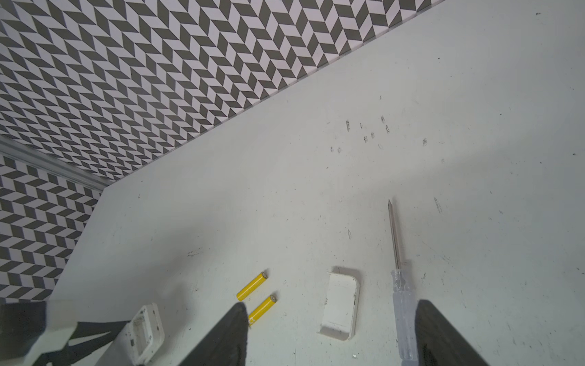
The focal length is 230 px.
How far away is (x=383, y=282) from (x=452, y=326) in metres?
0.154

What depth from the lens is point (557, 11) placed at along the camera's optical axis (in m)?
0.221

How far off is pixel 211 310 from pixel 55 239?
68.0 cm

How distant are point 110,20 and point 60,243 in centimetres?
61.9

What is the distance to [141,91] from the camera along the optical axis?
53.9 centimetres

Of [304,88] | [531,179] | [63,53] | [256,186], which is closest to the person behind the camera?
[531,179]

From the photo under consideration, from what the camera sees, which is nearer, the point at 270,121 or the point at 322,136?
the point at 322,136

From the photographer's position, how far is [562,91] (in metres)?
0.185

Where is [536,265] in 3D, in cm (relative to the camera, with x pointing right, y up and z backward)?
(18.6, -5.8, -14.7)

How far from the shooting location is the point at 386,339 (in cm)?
18.7

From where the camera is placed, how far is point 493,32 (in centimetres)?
25.7

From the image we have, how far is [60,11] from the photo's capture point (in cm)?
43.3

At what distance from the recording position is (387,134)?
0.282 meters

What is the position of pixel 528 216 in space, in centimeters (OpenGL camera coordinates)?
(19.4, -2.6, -16.2)

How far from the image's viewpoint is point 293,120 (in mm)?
412

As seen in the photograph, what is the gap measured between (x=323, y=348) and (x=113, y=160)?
30.01 inches

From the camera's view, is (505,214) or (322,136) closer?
(505,214)

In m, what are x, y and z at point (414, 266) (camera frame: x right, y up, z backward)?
(0.114, -0.073, -0.198)

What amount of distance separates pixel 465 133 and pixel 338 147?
15.3 cm

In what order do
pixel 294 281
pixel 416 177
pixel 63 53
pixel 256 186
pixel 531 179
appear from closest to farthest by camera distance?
pixel 531 179 < pixel 416 177 < pixel 294 281 < pixel 256 186 < pixel 63 53

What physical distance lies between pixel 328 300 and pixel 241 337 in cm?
16.7

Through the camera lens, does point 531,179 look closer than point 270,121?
Yes

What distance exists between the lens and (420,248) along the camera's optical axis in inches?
7.93
